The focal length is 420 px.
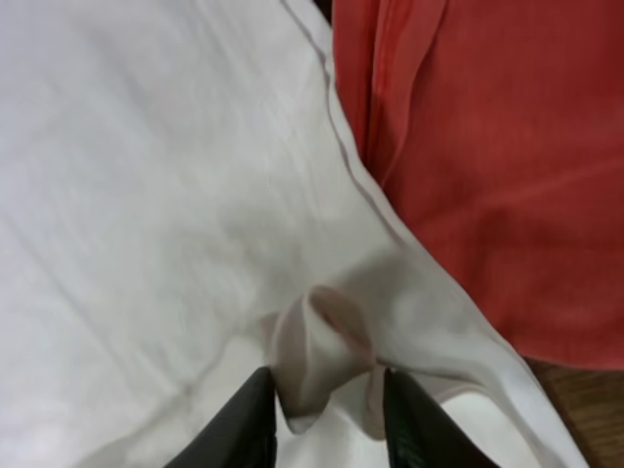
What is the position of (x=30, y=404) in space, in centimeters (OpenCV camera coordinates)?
(-13.6, 8.3, 21.3)

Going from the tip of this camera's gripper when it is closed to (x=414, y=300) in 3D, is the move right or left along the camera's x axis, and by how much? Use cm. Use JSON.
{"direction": "right", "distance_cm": 2.2}

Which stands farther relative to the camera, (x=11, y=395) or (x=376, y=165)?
(x=11, y=395)

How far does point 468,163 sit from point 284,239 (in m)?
0.06

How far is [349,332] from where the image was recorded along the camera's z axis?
121mm

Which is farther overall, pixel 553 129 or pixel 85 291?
pixel 85 291

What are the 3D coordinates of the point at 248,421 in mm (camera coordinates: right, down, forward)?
(-10, 30, 68)

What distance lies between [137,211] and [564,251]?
145 mm

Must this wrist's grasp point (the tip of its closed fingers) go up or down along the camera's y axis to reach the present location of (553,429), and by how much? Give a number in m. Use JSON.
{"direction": "down", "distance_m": 0.018}

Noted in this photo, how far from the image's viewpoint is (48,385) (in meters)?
0.20

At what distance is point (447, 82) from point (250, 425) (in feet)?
0.29

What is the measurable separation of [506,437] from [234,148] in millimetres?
119

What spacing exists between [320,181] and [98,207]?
0.10 metres

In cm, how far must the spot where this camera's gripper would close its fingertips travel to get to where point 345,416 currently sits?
4.2

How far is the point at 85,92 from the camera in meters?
0.17

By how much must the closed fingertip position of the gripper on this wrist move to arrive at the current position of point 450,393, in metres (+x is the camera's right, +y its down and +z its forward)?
(0.033, 0.010, 0.021)

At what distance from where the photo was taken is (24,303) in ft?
0.67

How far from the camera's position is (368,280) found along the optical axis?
0.393ft

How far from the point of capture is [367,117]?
11.3 cm

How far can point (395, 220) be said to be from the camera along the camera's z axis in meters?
0.11

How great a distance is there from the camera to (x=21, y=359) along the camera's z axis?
8.30 inches

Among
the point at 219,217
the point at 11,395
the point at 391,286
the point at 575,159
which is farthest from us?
the point at 11,395

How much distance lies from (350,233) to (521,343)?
0.06 m

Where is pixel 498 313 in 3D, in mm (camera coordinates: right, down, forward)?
(49, 21, 108)

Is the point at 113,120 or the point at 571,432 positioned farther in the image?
the point at 113,120

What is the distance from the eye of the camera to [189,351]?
164 mm

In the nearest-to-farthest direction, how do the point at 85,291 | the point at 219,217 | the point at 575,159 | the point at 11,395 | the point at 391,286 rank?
the point at 575,159, the point at 391,286, the point at 219,217, the point at 85,291, the point at 11,395
